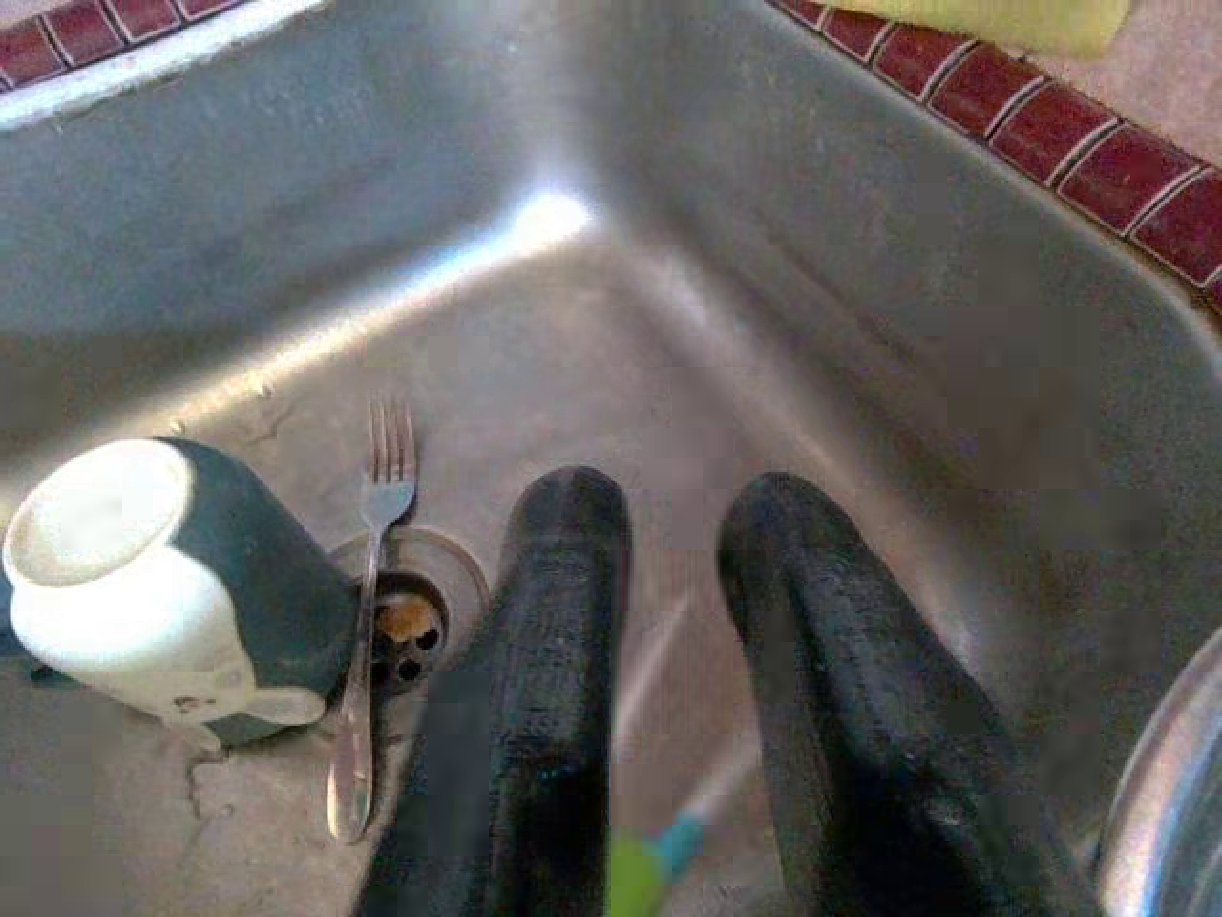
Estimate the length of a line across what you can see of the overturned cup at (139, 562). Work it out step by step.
True size ~ 11.2 cm
Edges: (22, 505), (347, 663)
Size in pixels = sqrt((347 - 22)**2 + (663 - 505)**2) = 361 px
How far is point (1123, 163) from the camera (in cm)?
15.7
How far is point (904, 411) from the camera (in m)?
0.267
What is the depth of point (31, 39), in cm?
24.3
